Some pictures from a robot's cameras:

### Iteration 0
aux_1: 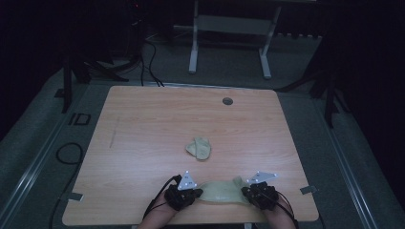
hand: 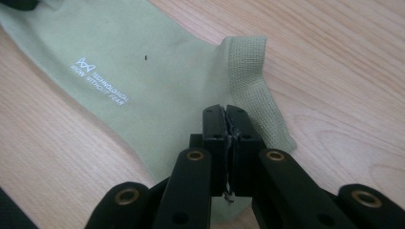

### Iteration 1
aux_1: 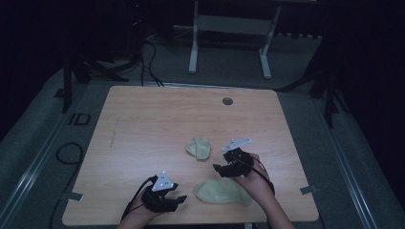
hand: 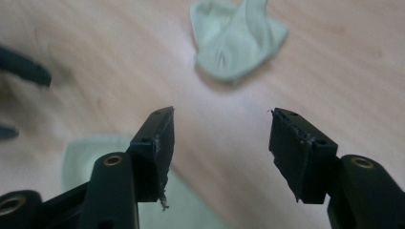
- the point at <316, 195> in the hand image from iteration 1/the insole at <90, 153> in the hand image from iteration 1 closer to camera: the point at <316, 195> in the hand image from iteration 1
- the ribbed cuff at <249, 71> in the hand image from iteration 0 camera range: 11.4 cm
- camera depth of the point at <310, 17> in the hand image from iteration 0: 13.5 cm
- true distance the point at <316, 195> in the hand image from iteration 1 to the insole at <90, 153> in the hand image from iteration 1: 16.7 cm
